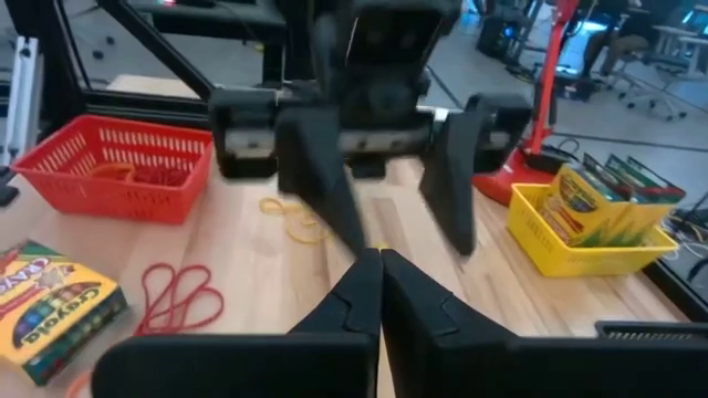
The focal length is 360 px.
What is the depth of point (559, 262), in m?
0.373
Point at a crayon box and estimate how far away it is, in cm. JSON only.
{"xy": [581, 209], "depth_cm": 38.2}
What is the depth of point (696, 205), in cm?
223.4
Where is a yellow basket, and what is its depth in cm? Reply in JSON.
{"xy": [561, 260], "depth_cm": 37.1}
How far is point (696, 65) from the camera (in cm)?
339.7
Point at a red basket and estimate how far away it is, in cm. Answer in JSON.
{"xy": [96, 142], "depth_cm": 41.0}
